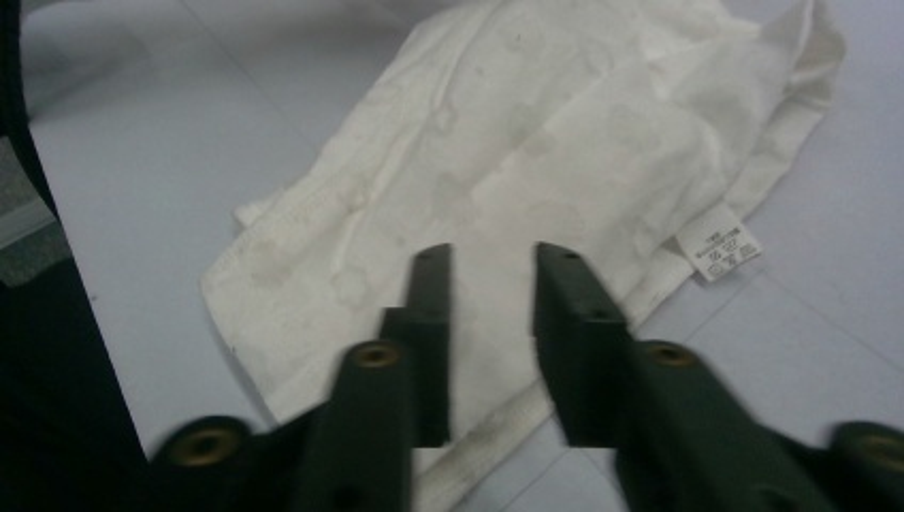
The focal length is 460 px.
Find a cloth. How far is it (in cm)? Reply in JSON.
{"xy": [555, 137], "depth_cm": 16.4}
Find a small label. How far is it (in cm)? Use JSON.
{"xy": [721, 254], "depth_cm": 15.8}
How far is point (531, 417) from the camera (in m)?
0.141
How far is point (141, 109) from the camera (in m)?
0.245
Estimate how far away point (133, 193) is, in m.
0.213
